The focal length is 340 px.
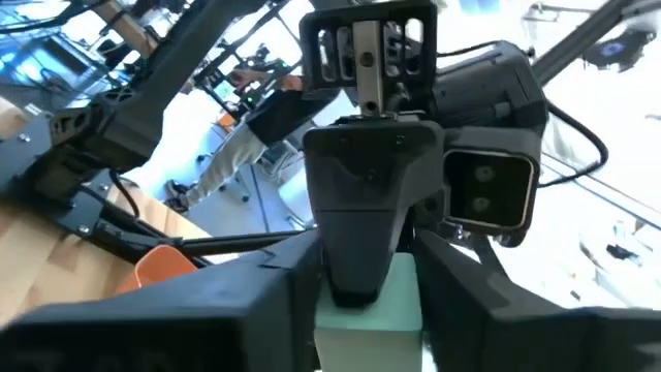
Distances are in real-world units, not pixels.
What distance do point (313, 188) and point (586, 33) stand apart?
2.010 feet

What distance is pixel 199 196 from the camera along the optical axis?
233.6 cm

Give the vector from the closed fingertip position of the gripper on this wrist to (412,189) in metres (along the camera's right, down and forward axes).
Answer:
(0.022, -0.019, 0.025)

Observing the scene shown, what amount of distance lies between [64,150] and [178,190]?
2238 millimetres

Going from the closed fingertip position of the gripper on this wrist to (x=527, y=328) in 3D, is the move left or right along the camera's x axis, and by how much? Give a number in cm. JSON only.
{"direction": "right", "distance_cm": 1.9}

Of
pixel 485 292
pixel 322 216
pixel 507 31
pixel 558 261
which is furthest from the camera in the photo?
pixel 558 261

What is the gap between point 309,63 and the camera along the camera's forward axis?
0.152 metres

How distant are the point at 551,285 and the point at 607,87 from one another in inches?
92.05

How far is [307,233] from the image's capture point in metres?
0.105

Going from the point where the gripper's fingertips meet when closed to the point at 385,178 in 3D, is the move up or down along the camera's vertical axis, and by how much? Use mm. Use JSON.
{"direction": "up", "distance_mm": 23}

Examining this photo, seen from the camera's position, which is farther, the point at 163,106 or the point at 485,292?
the point at 163,106

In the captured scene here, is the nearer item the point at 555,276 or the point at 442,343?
the point at 442,343

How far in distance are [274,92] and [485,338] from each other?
2.079 meters

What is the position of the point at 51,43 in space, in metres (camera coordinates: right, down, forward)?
(-1.691, -0.870, 1.980)

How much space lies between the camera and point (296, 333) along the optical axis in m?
0.071

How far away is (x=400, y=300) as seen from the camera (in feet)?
0.311

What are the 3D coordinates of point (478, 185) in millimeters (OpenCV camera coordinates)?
(79, -2, 182)

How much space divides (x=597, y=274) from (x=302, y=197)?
347.4 centimetres

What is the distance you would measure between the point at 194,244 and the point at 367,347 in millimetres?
454

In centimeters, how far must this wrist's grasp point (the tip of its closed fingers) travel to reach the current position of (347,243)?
0.6

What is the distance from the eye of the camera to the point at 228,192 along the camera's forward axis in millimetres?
3371

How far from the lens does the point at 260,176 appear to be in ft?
15.148

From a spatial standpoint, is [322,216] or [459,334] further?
[322,216]

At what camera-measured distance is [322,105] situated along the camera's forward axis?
213.6cm

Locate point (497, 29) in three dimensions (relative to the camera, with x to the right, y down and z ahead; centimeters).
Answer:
(148.0, -145.0, 300.7)

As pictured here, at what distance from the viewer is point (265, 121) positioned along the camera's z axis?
6.726 ft

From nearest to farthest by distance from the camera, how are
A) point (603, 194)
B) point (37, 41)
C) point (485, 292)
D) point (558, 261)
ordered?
point (485, 292)
point (37, 41)
point (603, 194)
point (558, 261)
